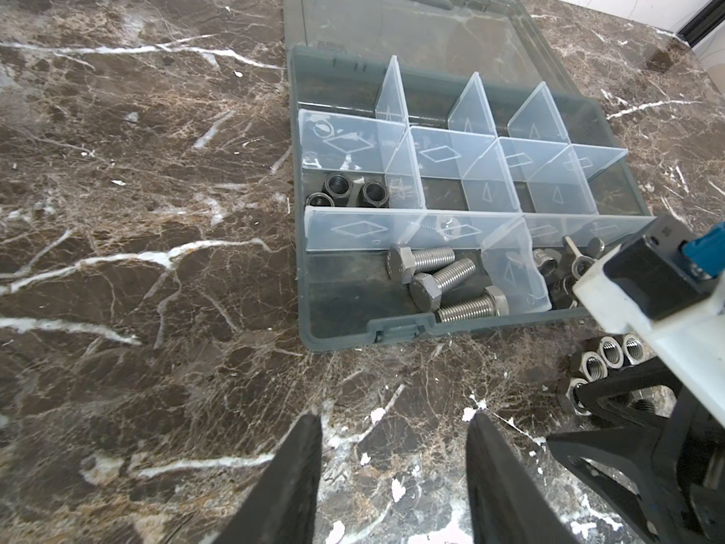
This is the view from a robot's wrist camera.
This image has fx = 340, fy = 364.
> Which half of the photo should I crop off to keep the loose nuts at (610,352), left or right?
left
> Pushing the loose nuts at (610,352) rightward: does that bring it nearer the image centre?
no
